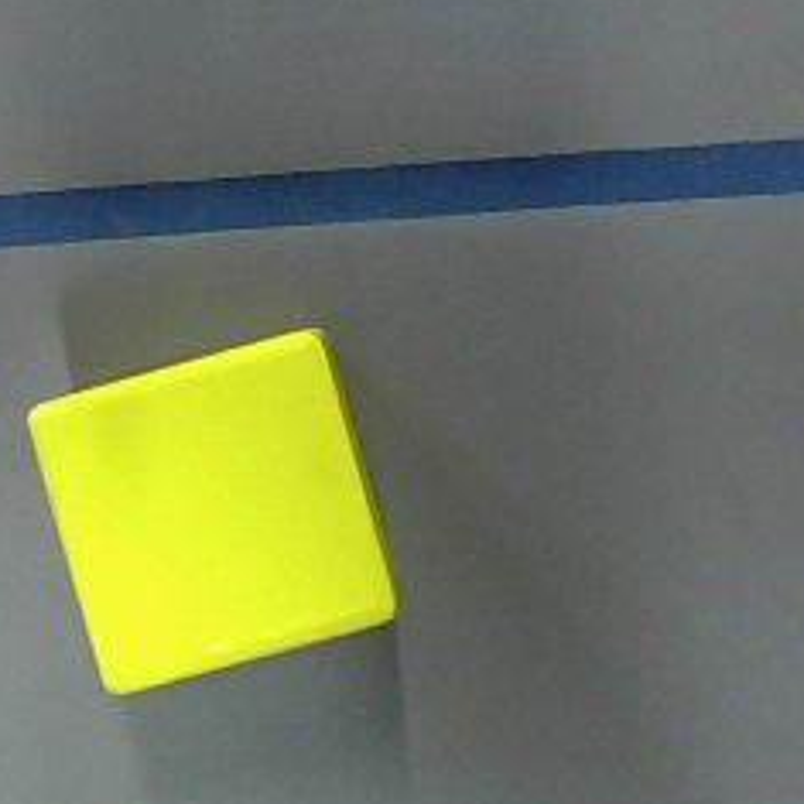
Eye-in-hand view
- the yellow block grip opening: 48 millimetres.
